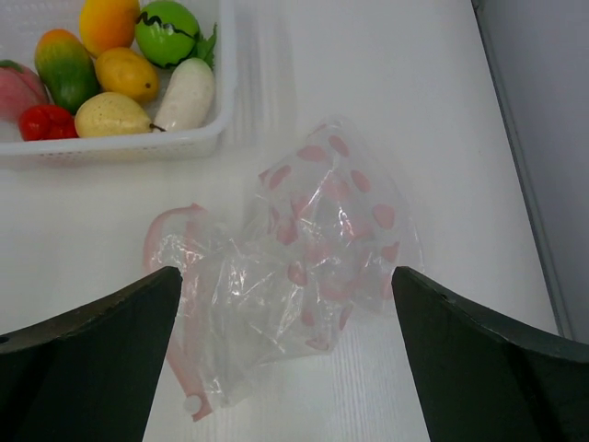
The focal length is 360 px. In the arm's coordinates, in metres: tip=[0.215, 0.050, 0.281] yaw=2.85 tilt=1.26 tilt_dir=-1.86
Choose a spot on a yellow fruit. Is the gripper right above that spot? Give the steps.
Yellow fruit: pixel (123, 73)
Where the gripper would land: (286, 326)
Error right in the image ≈ -0.201 m
Error up in the image ≈ 0.293 m
Image right, in the arm's axes = (cos(yaw), sin(yaw)) = (cos(2.85), sin(2.85)) = (-0.958, 0.287)
Image up, in the arm's axes = (-sin(yaw), cos(yaw)) = (-0.287, -0.958)
Move = error right * image right + error up * image up = -0.201 * (-0.958, 0.287) + 0.293 * (-0.287, -0.958) = (0.108, -0.338) m
New position = tip + move = (0.215, 0.050) + (0.108, -0.338) = (0.323, -0.288) m
Distance to move = sqrt(0.108^2 + (-0.338)^2) = 0.355 m
Lined up (within 0.02 m)? 0.355 >= 0.02, so no
